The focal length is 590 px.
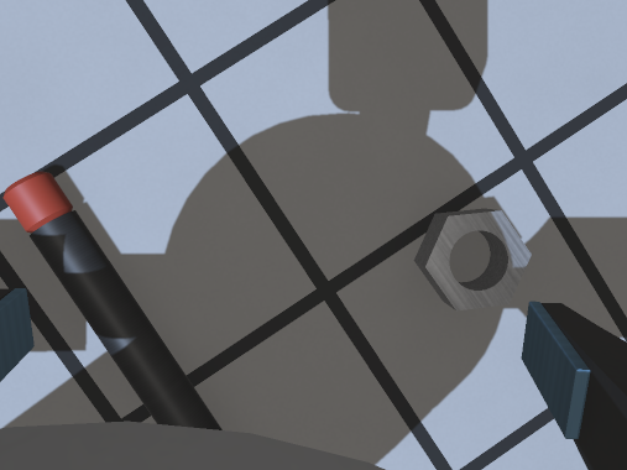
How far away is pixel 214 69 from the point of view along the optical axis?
12.2 cm

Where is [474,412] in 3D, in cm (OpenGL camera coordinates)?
(3.6, -3.9, -13.2)

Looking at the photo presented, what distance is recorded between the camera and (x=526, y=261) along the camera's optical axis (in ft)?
0.390

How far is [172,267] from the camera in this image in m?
0.125

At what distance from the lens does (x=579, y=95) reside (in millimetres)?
127

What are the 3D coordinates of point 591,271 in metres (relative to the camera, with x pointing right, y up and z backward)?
(0.062, -0.008, -0.131)

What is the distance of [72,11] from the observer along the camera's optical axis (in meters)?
0.119

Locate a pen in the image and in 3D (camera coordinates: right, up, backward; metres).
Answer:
[106,302], at (-0.039, -0.013, -0.116)

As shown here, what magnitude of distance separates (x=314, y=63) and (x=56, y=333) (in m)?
0.077

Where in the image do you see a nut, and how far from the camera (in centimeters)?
(496,271), 12.3 centimeters

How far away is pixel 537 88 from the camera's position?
0.126 m

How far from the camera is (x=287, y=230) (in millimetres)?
126

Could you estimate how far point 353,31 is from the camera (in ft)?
0.403

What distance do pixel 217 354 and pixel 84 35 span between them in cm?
7.1

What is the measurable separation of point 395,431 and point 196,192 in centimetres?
6.7
